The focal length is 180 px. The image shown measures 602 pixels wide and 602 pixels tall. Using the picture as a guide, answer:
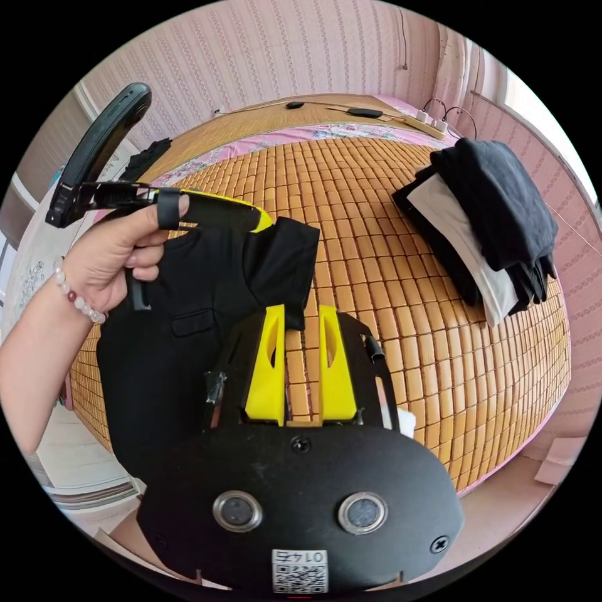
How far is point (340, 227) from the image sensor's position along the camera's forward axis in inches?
9.72

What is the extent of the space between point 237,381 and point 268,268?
0.587 ft

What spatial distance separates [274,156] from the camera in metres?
0.347

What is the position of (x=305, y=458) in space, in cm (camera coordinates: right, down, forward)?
(0.1, 4.4, 4.0)

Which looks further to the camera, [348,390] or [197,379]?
[197,379]

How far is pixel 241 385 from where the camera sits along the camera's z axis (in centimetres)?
6.6

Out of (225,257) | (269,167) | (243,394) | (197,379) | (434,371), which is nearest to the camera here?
(243,394)

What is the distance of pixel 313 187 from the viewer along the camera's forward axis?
28.4 cm

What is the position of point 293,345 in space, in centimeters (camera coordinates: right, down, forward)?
(-1.0, 4.4, 20.1)

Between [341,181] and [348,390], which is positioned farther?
[341,181]

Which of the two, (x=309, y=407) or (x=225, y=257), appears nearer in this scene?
(x=309, y=407)

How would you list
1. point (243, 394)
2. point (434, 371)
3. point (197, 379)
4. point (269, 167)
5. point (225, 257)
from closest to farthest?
point (243, 394), point (434, 371), point (197, 379), point (225, 257), point (269, 167)

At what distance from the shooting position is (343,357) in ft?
0.256

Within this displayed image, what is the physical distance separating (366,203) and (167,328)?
0.388 metres

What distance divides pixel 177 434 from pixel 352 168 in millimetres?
571

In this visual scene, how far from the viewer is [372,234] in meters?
0.237

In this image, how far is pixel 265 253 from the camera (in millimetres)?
227

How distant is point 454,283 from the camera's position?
193mm

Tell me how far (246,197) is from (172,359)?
1.037ft

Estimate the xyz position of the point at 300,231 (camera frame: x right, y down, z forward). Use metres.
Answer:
(-0.002, -0.104, 0.232)

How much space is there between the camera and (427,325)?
0.608 feet

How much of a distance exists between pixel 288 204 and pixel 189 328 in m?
0.255

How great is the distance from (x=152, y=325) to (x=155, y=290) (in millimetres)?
67
